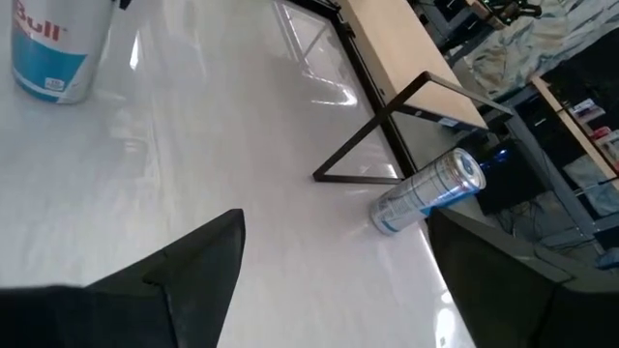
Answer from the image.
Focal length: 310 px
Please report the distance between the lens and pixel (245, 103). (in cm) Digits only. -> 38.3
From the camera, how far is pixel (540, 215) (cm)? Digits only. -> 264.4
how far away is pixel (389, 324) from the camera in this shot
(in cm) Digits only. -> 33.5
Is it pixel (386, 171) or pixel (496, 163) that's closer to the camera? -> pixel (386, 171)
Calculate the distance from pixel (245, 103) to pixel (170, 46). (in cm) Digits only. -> 10.5
